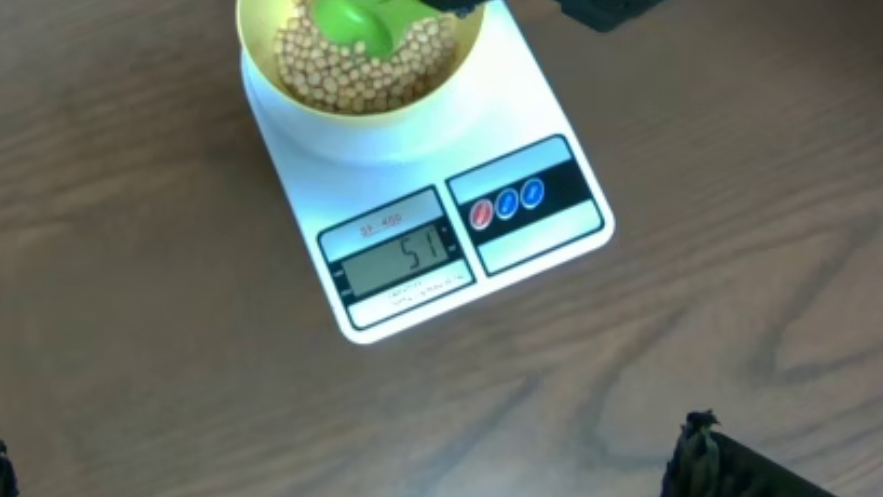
Are my fingertips within 13 cm of the white scale at [469, 208]? Return a boolean. Answer: False
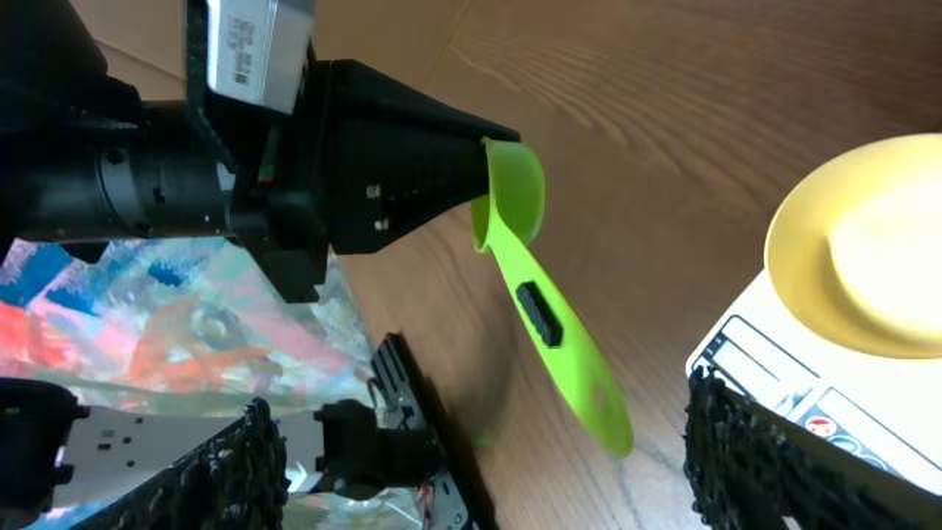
Are my fingertips within 10 cm of the yellow bowl at [888, 174]? Return a boolean. Answer: False
